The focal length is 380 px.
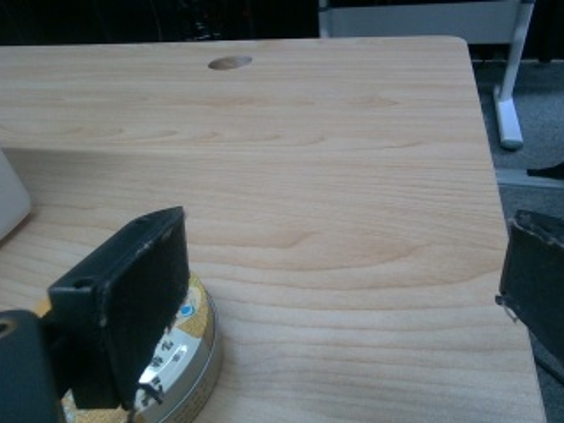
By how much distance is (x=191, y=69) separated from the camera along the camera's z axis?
0.423 m

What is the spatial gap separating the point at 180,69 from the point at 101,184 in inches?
8.63

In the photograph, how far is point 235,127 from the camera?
300 mm

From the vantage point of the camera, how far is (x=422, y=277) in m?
0.163

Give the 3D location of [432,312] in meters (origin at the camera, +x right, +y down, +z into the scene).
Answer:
(0.060, 0.040, 0.149)

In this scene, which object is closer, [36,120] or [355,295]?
[355,295]

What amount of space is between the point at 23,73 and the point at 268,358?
20.12 inches

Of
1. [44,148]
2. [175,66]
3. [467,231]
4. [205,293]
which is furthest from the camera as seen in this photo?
[175,66]

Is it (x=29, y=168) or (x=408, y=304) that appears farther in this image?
(x=29, y=168)

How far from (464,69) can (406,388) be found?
1.031 feet

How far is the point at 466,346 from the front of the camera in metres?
0.136

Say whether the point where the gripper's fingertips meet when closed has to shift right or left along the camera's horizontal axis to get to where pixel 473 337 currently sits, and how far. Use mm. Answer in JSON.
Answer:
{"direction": "right", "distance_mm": 56}

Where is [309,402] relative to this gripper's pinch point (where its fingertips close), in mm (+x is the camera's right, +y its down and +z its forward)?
(-7, 58, 17)

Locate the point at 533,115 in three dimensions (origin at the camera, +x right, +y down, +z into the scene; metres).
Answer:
(0.919, -0.351, 1.336)

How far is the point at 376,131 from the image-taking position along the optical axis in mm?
269

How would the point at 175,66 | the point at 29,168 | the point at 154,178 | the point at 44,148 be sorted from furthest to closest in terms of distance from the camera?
the point at 175,66
the point at 44,148
the point at 29,168
the point at 154,178

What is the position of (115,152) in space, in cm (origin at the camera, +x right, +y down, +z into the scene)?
(-12.2, -4.3, 28.9)

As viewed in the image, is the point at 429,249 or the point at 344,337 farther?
the point at 429,249

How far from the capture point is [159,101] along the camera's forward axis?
0.362 m

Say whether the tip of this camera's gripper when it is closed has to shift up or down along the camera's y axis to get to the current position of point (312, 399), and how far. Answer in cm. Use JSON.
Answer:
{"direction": "down", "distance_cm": 5.7}

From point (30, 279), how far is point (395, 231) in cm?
18.0

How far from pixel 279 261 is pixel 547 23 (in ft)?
6.322

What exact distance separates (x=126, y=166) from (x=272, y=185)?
111 mm

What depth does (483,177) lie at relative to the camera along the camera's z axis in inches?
8.38

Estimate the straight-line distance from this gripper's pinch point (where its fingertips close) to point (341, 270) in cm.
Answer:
6.5

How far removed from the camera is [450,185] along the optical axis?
0.690ft

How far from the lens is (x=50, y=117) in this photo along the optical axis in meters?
0.360
